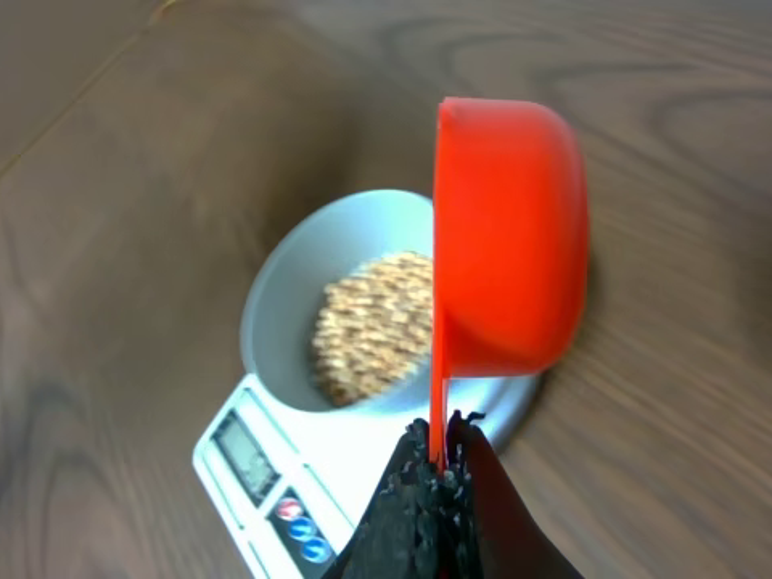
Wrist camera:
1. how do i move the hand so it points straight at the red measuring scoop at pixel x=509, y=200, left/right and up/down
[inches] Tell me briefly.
Just 0.6 in right and 1.8 in up.
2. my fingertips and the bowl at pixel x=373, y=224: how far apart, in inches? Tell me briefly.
Around 8.2 in to the bowl at pixel x=373, y=224.
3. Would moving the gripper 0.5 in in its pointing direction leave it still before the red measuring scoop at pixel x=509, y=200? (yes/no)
yes
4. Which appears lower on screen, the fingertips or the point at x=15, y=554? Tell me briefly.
The point at x=15, y=554 is lower in the picture.
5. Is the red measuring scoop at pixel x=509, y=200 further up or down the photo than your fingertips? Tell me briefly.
The red measuring scoop at pixel x=509, y=200 is further up in the photo.
